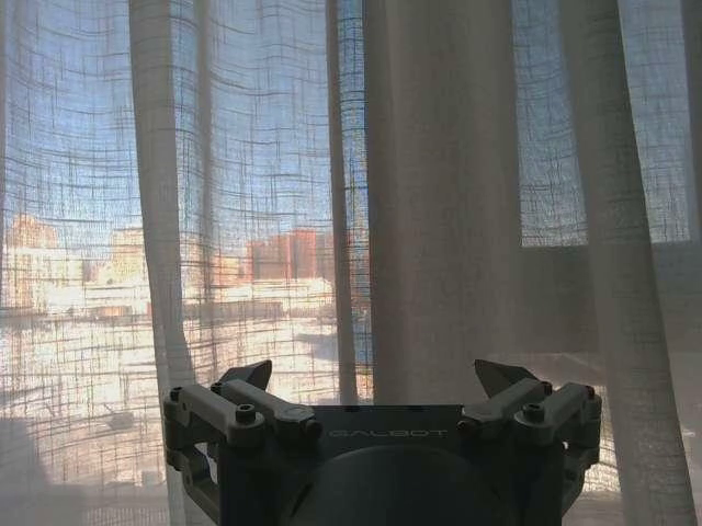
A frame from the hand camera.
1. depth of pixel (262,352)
Approximately 631 mm.
